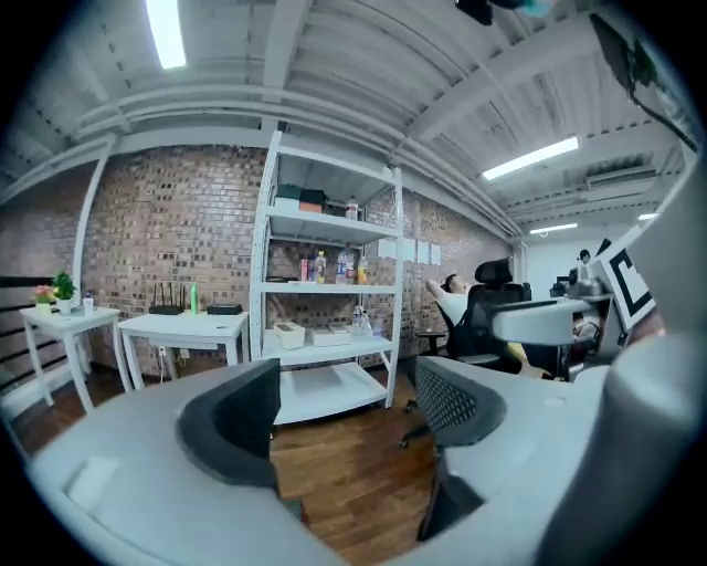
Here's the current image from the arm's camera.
Question: how far behind the surface at (286, 387), depth-wise, is the surface at (391, 166)? (Unit: meters) A rough figure will do.
Answer: 0.8 m

Question: Which one's further back, the surface at (481, 289) or the surface at (442, 321)?
Answer: the surface at (442, 321)

Question: What distance separates the surface at (315, 242) from the camera? (Unit: meters) A rough figure will do.
Answer: 1.5 m

Question: What is the distance between the camera and the surface at (264, 216)? (Unit: meters) A rough figure will do.
Answer: 0.8 m

Question: What's the as-the-crow-flies distance from the surface at (442, 321) to the surface at (315, 242)? (Unit: meters) A rough figure will do.
Answer: 2.2 m

Question: Would the surface at (312, 321) be more than 0.7 m from the camera in this shot?
Answer: yes

